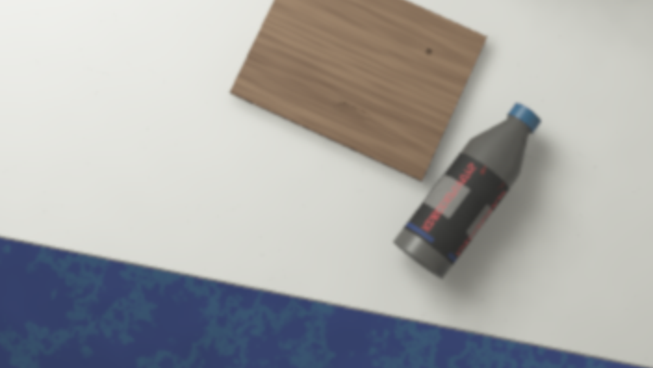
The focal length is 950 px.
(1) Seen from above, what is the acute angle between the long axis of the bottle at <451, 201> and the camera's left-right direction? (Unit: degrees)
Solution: 52 degrees
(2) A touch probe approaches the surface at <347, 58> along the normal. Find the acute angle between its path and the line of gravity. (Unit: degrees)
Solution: 0 degrees
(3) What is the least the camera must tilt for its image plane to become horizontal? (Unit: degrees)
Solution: 5 degrees
